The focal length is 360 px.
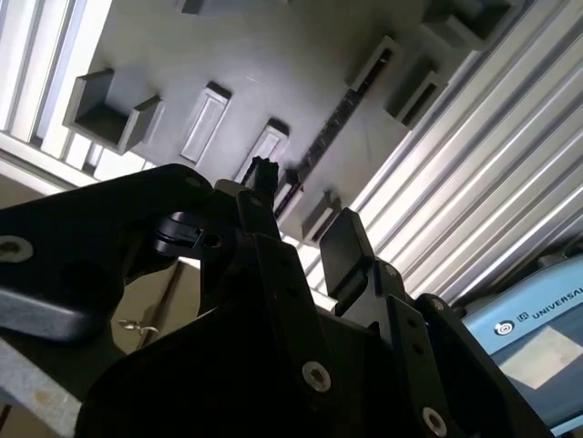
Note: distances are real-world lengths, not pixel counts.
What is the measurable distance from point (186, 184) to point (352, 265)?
0.209 ft

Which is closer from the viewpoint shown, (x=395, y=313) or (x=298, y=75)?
(x=395, y=313)

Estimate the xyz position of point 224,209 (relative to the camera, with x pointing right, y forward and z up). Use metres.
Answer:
(-0.020, 0.107, 0.003)

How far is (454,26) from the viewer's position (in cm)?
19.3

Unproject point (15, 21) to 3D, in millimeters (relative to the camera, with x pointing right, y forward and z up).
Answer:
(-175, 228, 126)

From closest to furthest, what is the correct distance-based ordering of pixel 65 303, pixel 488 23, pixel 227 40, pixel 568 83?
pixel 65 303 < pixel 488 23 < pixel 227 40 < pixel 568 83

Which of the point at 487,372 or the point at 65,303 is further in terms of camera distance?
the point at 487,372

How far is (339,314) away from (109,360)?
0.254ft

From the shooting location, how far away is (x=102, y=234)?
0.243ft

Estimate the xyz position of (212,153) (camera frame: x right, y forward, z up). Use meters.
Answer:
(-0.057, 0.263, 0.047)

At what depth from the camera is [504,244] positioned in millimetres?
315

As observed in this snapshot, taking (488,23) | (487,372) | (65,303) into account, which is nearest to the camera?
(65,303)

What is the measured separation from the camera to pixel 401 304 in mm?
98

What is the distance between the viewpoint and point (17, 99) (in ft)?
0.83

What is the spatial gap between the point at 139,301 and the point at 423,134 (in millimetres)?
423

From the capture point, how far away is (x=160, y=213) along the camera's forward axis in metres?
0.09

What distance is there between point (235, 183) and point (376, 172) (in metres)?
0.17

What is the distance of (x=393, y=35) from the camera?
228 mm

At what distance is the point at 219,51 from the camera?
0.23m

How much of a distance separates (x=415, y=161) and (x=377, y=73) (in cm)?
8.4

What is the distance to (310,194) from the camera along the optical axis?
281 millimetres

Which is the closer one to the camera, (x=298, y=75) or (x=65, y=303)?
(x=65, y=303)

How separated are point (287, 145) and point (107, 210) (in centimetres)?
19.2
